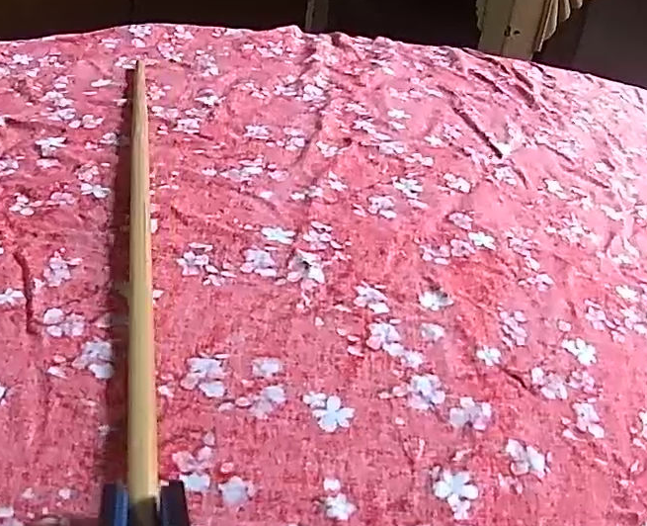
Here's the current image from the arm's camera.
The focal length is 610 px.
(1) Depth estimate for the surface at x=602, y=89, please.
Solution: It's about 0.427 m away.
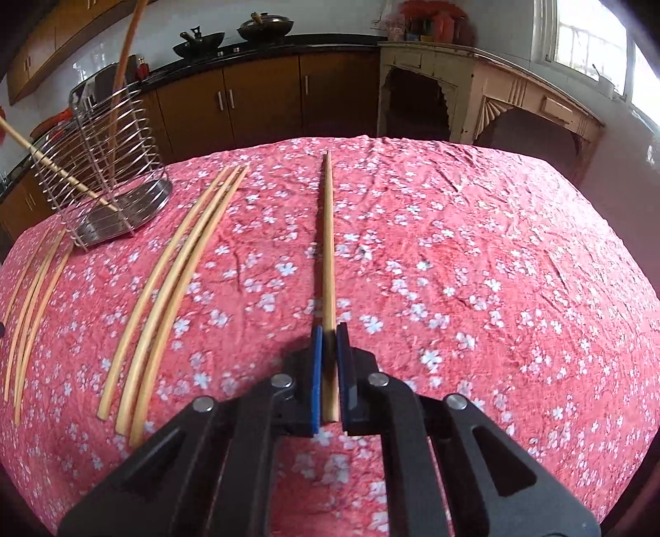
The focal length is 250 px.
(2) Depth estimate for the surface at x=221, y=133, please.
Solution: It's about 1.125 m away.
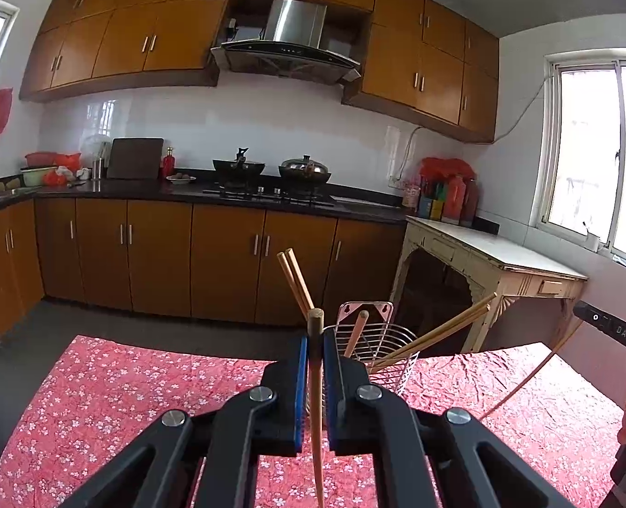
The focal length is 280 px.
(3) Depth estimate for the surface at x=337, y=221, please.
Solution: It's about 1.495 m away.
